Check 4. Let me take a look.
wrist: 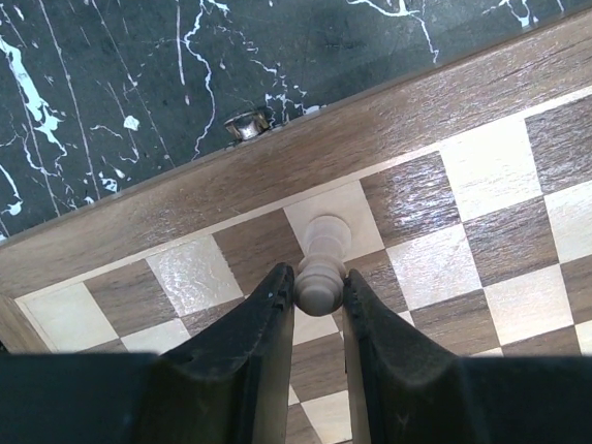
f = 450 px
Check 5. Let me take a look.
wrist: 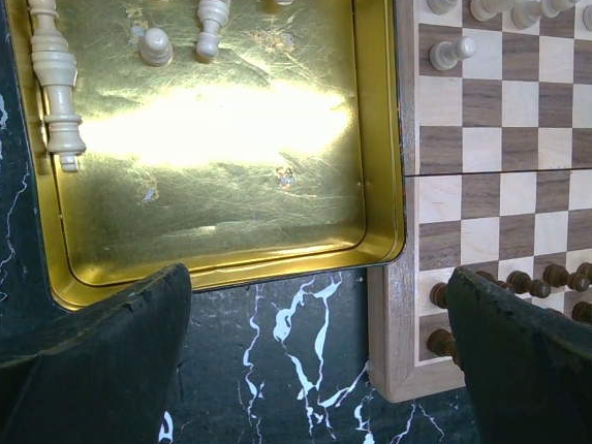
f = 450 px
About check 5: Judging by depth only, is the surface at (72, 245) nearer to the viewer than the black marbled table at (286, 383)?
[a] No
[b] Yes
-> b
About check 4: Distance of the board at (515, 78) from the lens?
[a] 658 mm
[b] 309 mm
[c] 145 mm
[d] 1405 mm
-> c
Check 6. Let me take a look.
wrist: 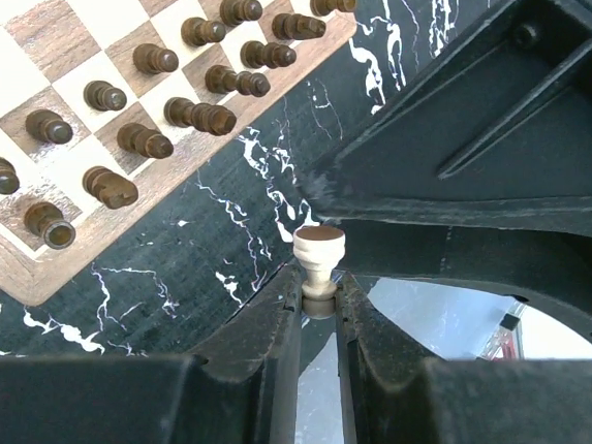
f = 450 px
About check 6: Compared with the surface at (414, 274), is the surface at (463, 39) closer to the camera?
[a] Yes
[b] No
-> a
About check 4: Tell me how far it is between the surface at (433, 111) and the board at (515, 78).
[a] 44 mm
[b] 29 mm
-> b
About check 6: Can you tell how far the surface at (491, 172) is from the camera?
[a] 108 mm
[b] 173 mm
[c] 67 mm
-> a
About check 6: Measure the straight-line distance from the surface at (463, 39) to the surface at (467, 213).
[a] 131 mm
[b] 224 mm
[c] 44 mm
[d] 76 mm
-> c
